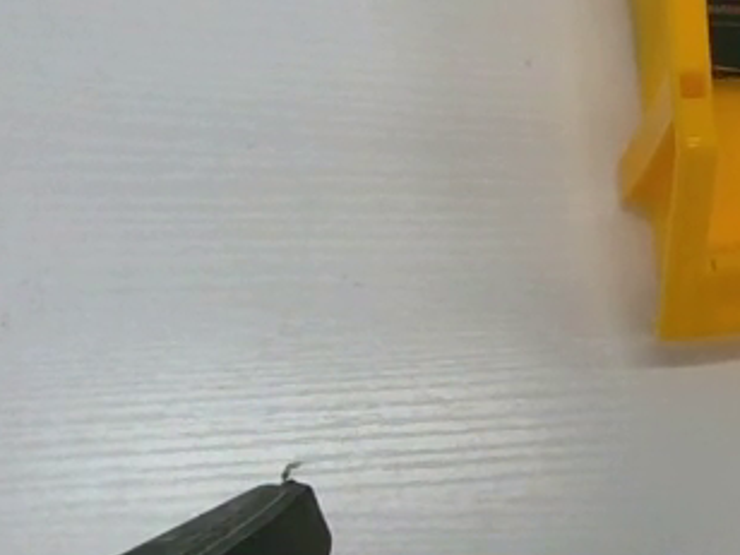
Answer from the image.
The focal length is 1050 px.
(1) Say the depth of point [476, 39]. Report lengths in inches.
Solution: 14 inches
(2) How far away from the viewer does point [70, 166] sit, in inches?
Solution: 13 inches
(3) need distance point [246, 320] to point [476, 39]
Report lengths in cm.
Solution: 12 centimetres
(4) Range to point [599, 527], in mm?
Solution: 302 millimetres
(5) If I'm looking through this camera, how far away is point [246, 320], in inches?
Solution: 13 inches
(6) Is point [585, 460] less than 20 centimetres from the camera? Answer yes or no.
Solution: no
